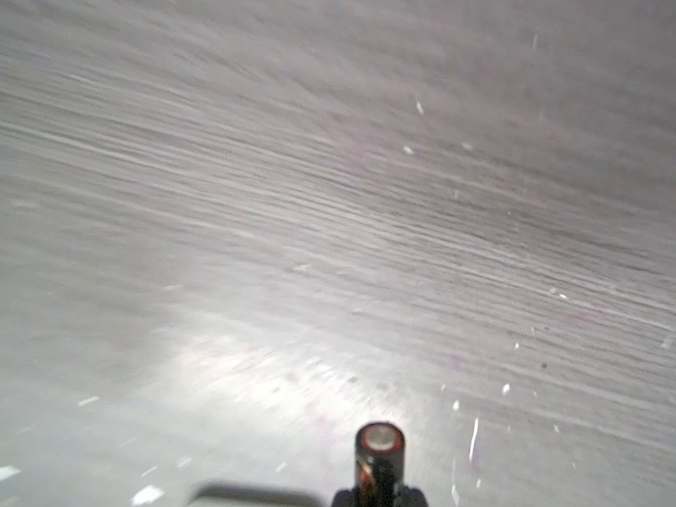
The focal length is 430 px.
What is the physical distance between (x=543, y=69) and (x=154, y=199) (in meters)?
0.152

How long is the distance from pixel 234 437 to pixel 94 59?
0.153m

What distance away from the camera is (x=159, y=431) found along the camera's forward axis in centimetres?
19.8

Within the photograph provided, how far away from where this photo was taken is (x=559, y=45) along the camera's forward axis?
14.1cm

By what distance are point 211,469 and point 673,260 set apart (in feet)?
0.681

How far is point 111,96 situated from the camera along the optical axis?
0.570ft

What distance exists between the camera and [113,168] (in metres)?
0.179

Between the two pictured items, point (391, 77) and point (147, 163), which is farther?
point (147, 163)

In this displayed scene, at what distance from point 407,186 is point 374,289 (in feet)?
0.130

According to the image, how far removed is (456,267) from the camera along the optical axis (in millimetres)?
161

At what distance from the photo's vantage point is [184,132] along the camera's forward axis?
171 mm

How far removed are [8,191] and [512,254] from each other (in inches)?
8.02

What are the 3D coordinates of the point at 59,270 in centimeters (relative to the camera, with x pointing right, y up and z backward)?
(-11.5, -0.7, -19.1)

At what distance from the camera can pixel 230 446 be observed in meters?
0.193

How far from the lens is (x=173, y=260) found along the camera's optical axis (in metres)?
0.182

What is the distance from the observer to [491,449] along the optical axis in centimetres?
17.1

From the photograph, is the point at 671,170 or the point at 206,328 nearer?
the point at 671,170

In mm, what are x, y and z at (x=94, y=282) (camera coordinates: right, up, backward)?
(-101, -12, -190)

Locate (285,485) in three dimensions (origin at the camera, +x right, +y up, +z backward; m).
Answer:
(-0.023, -0.098, -0.192)

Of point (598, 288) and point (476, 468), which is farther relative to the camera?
point (476, 468)

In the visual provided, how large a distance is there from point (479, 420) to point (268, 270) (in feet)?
0.342
